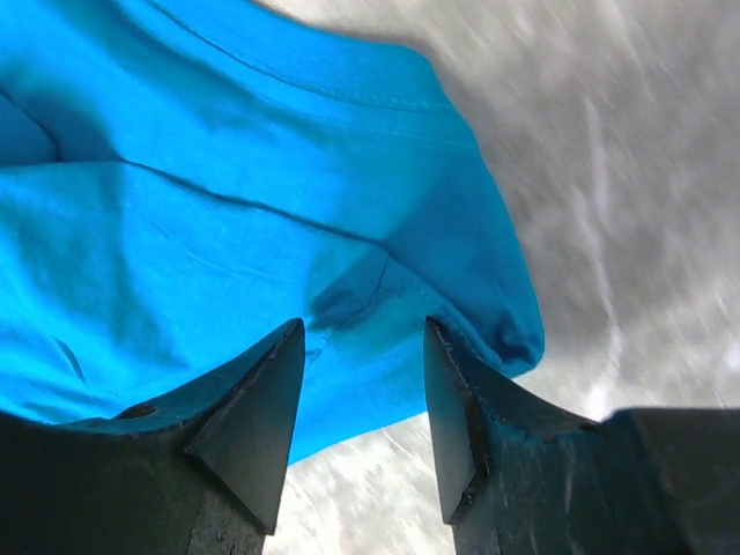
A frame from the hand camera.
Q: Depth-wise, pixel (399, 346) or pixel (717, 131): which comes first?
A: Pixel (717, 131).
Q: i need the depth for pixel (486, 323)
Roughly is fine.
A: Roughly 14 cm.
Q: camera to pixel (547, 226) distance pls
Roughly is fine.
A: Roughly 12 cm.
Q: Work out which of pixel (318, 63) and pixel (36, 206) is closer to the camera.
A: Pixel (318, 63).
